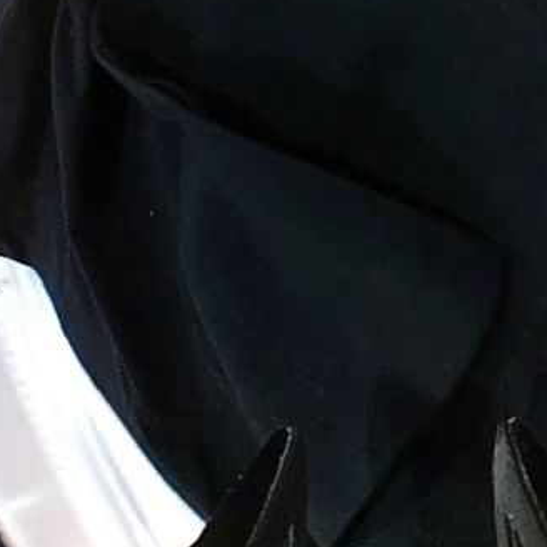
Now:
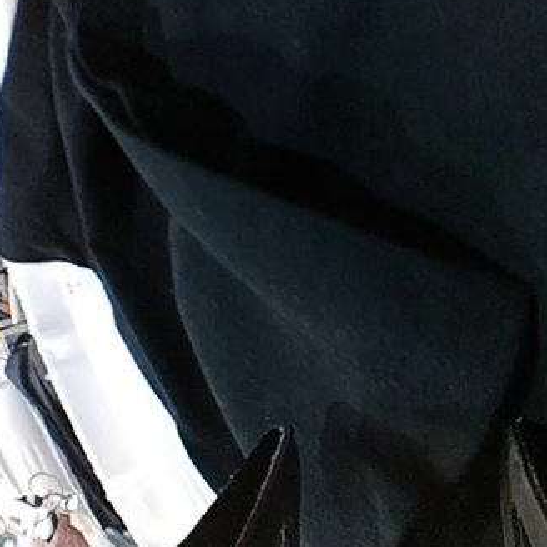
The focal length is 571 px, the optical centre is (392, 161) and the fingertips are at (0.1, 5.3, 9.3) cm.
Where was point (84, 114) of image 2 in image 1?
[83, 106]
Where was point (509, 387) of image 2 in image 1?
[486, 330]
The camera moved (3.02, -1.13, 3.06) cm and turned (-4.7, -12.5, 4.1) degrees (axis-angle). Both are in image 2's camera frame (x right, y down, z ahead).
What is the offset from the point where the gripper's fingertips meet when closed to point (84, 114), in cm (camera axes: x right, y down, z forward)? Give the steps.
In image 1: (83, 106)
Lens distortion: large, but it has little effect on this depth
With the camera's turn undone = (83, 106) rotated by (4.7, 12.5, -4.1) degrees = (223, 81)
Shift in x = 223 - 84 = 139 px
Pixels from centre = 223 - 392 = -169 px
Depth = (focal length * move right - pixels from centre * move ahead) / shift = (571 * 3.02 - (-169) * 3.06) / 139 = (1724.42 - (-517.14)) / 139 = 2241.56 / 139 = 16.1 cm
Right of the camera ~ -9.7 cm
Down from the camera ~ -1.5 cm
From the fingertips = (right, down, depth) - fingertips = (-9.7, -1.5, 16.1) - (0.1, 5.3, 9.3) = (-9.8, -6.8, 6.8) cm
Is that point where the fingertips would close? no
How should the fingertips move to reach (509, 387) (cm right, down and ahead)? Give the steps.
In image 1: (486, 330)
Lens distortion: large, but it has little effect on this depth
With the camera's turn undone = (486, 330) rotated by (4.7, 12.5, -4.1) degrees = (628, 277)
Shift in x = 628 - 509 = 119 px
Pixels from centre = 628 - 392 = 236 px
Depth = (focal length * move right - pixels from centre * move ahead) / shift = (571 * 3.02 - 236 * 3.06) / 119 = (1724.42 - 722.16) / 119 = 1002.26 / 119 = 8.4 cm
Right of the camera ~ 1.8 cm
Down from the camera ~ 3.6 cm
From the fingertips = (right, down, depth) - fingertips = (1.8, 3.6, 8.4) - (0.1, 5.3, 9.3) = (1.7, -1.7, -0.9) cm
Is that point where the fingertips would close? no
